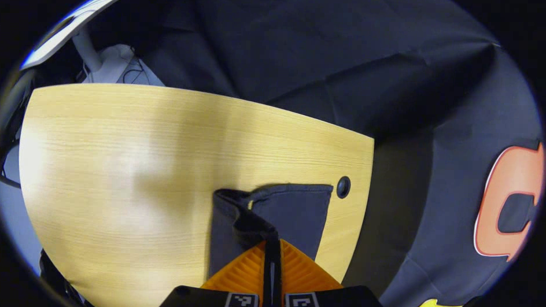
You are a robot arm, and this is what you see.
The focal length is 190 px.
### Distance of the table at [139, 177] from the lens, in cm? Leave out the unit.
19.2

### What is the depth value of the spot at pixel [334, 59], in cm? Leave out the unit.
45.9

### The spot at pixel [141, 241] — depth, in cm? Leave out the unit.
18.4

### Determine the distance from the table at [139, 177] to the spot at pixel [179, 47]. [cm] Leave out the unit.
75.4

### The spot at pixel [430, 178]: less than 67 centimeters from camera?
Yep

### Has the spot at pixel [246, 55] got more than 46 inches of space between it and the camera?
Nope

